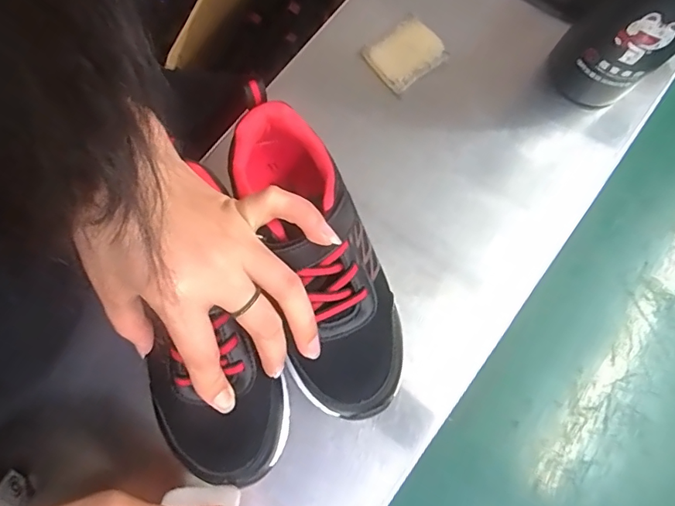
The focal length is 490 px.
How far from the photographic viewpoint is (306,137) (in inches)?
11.86

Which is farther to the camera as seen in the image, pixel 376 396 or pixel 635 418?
pixel 635 418

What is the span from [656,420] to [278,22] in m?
0.78

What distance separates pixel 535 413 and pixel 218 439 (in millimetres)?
219

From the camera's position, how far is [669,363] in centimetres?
36.6

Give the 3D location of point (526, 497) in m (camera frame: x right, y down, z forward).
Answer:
(0.127, 0.165, 0.338)

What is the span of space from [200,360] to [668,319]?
340mm

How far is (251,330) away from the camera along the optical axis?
0.818 feet

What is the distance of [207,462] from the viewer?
269 millimetres

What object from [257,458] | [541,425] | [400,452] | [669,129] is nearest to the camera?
[257,458]

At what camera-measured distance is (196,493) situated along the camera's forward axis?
27.5 cm

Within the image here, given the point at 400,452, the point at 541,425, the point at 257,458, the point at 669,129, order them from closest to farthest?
the point at 257,458 < the point at 400,452 < the point at 541,425 < the point at 669,129

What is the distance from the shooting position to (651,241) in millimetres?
392

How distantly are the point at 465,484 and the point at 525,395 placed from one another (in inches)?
2.93

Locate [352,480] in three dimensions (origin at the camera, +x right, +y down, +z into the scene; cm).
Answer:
(0.9, 14.2, 30.8)

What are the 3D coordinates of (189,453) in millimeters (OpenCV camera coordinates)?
(-83, 112, 272)

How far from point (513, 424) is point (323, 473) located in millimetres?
138

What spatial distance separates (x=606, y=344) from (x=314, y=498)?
0.23 m

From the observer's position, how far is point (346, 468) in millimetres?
311

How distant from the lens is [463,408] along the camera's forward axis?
1.152 ft

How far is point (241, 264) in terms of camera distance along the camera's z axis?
0.24 meters

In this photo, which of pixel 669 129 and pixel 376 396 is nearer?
pixel 376 396

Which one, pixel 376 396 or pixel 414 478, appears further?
pixel 414 478
